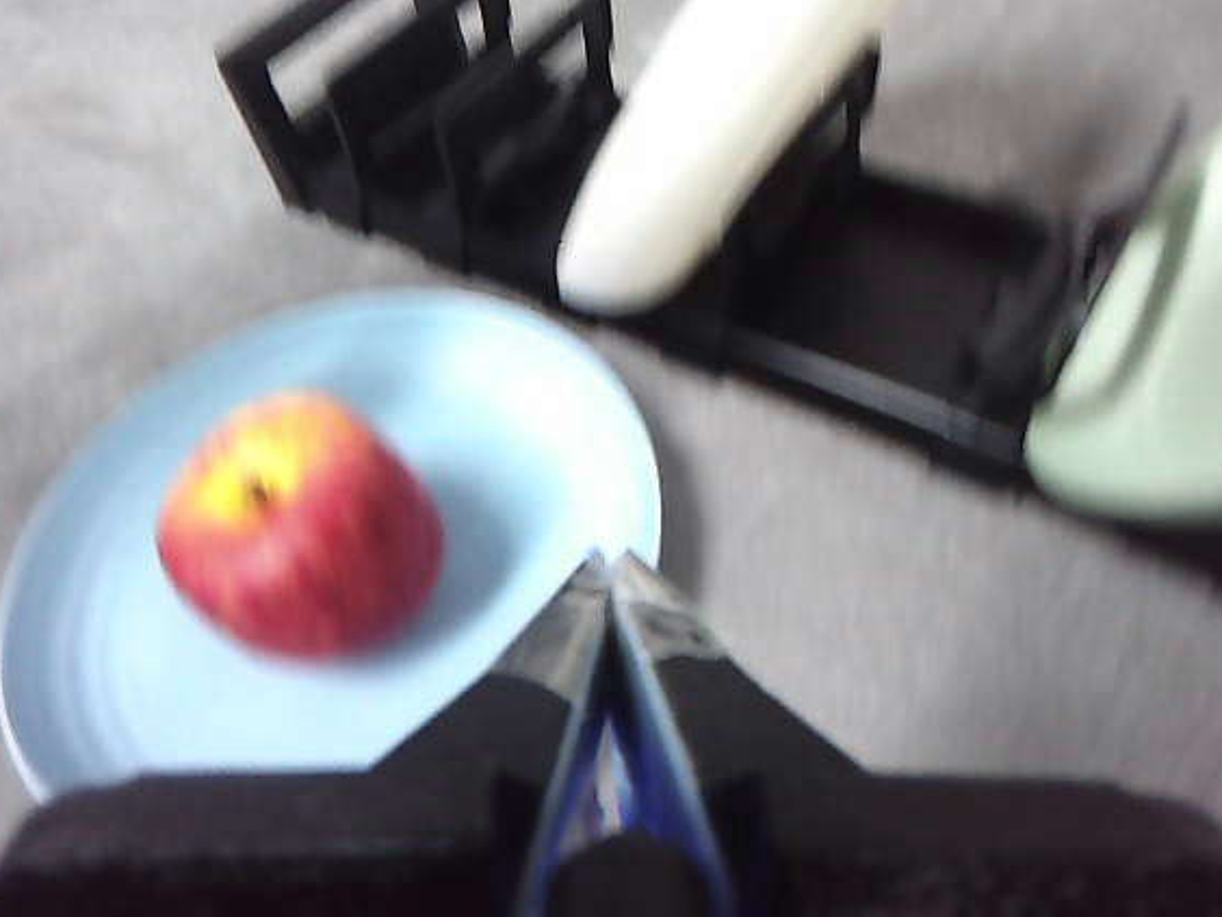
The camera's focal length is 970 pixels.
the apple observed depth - 9.5 inches
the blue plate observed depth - 13.4 inches
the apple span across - 2.9 inches
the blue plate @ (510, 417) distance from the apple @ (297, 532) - 4.4 inches
